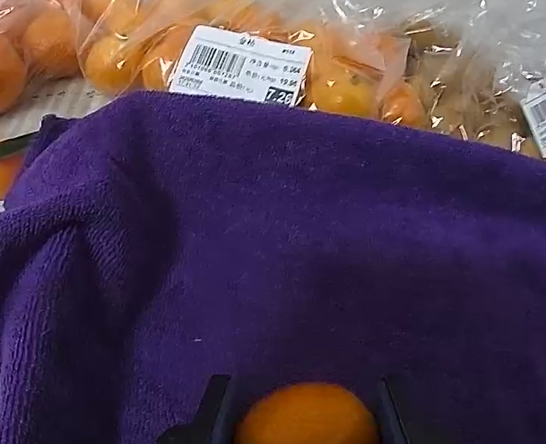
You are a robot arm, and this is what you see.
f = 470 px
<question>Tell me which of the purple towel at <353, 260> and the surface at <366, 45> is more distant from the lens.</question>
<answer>the surface at <366, 45></answer>
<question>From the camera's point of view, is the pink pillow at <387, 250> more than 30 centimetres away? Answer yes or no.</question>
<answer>not in view</answer>
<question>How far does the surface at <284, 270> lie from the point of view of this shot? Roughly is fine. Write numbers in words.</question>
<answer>sixteen centimetres</answer>
